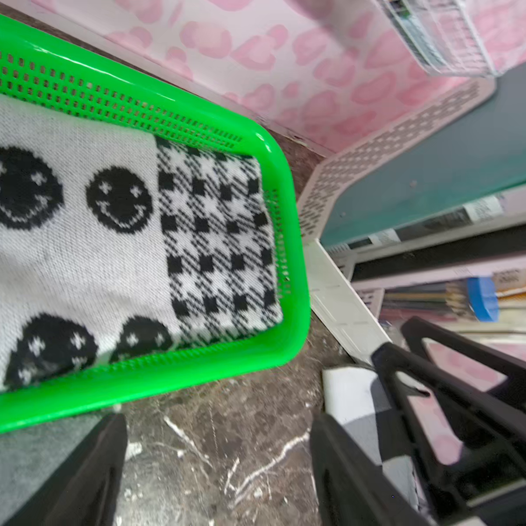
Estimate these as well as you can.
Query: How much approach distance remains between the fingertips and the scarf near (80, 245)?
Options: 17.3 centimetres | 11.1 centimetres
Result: 17.3 centimetres
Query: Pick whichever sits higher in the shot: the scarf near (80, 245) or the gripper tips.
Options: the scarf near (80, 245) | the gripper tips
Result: the scarf near (80, 245)
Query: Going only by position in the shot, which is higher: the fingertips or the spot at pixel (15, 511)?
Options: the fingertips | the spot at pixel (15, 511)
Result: the fingertips
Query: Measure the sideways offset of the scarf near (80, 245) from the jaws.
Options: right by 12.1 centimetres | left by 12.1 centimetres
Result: left by 12.1 centimetres
